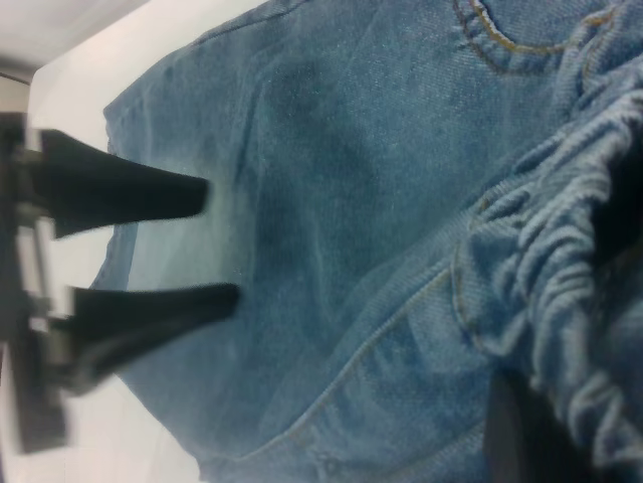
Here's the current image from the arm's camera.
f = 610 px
Query: Depth to the spot at pixel <559, 444>, please. Report lengths in centimeters.
Result: Approximately 9.7 cm
Query: Depth to the spot at pixel <113, 69>, please. Report lengths in centimeters.
Result: Approximately 58.3 cm
Query: Depth to the spot at pixel <84, 258>, please. Report lengths in centimeters.
Result: Approximately 59.0 cm
Query: Depth to the spot at pixel <108, 450>, please. Report lengths in centimeters.
Result: Approximately 50.7 cm
